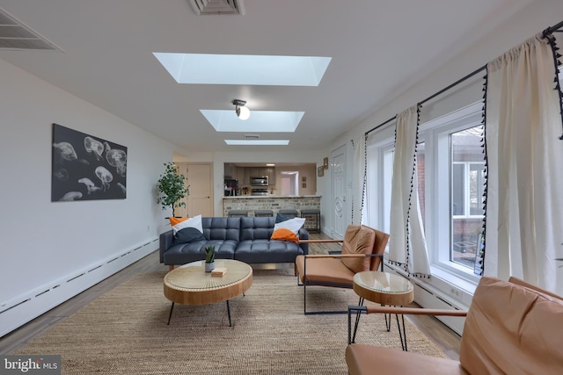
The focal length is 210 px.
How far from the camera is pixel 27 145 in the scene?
2141mm

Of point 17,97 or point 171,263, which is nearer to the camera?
point 17,97

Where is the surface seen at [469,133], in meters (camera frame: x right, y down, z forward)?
(1.88, -0.54, 2.16)

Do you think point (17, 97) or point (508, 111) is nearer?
point (508, 111)

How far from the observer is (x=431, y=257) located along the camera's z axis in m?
2.44

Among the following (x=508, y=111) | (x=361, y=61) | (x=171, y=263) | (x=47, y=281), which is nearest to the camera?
(x=508, y=111)

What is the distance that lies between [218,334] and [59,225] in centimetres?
223

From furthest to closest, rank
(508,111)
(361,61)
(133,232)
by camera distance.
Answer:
(133,232), (361,61), (508,111)

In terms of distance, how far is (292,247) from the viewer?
3.26 meters

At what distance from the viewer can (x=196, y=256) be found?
3.09 metres

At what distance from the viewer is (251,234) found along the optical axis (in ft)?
12.4

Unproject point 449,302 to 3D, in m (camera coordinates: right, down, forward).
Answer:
(1.54, 1.06, 1.98)

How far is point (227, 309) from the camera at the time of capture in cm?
214

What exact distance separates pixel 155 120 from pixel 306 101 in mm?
2569

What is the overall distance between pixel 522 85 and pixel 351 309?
69.6 inches

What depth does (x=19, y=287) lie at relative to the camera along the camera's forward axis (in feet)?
6.72

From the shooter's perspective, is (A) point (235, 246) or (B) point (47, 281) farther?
(A) point (235, 246)

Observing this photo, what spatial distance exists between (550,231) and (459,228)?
3.77 feet

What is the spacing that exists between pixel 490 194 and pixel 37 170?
415 cm

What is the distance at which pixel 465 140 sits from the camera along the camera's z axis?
86.3 inches

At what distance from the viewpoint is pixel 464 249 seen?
7.29 ft

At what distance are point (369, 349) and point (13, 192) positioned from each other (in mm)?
3237

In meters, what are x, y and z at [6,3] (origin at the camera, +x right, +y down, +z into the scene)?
(-1.69, -1.13, 1.32)
